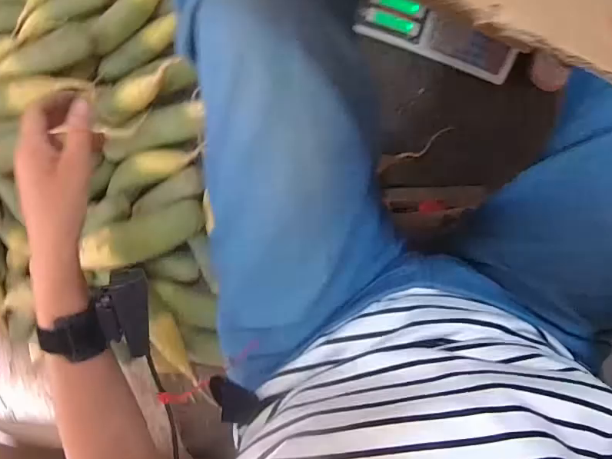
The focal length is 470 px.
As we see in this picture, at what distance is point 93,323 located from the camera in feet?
1.068

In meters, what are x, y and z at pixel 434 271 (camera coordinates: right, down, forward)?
(0.111, 0.037, 0.398)

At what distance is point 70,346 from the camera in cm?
30.7

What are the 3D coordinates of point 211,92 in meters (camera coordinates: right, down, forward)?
(-0.057, -0.083, 0.277)

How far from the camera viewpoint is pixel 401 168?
36.48 inches

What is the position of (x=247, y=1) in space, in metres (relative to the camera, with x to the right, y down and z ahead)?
(-0.032, -0.127, 0.242)

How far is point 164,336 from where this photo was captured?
717mm

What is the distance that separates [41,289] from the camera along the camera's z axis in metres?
0.299

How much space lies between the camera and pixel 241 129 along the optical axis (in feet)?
0.909

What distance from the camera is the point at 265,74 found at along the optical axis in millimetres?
257

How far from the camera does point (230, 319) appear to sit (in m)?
0.389

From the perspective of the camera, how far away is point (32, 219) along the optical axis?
0.295 metres
